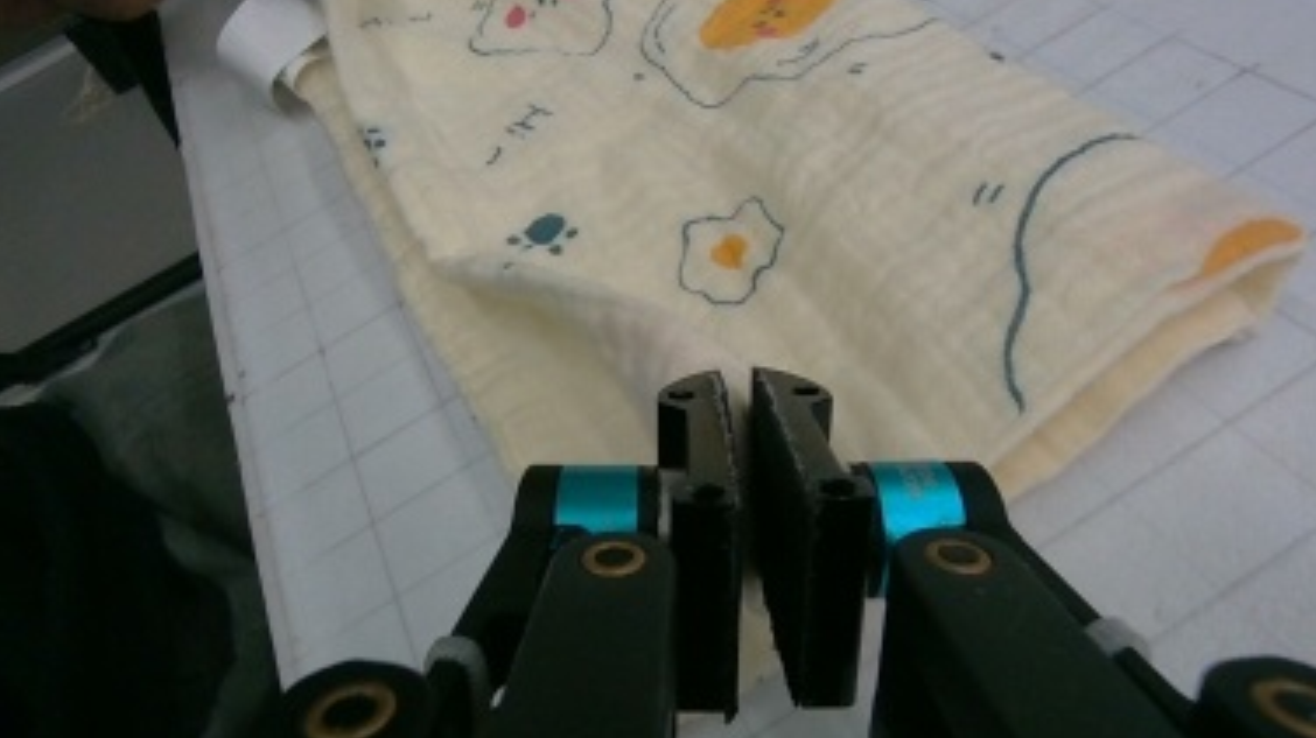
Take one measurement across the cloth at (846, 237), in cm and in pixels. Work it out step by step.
Physical size ≈ 20.8 cm
Edge pixels: (373, 214), (1292, 260)
Size in pixels = √((1292 - 373)² + (260 - 214)²) = 920 px
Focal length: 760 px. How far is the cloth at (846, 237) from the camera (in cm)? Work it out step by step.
Distance = focal length · physical size / size in pixels = 760 · 20.8 / 920 = 17.2 cm
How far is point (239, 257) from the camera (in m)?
0.23
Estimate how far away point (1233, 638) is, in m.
0.11
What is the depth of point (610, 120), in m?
0.21
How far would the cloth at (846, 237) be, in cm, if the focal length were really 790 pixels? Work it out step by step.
Distance = focal length · physical size / size in pixels = 790 · 20.8 / 920 = 17.9 cm
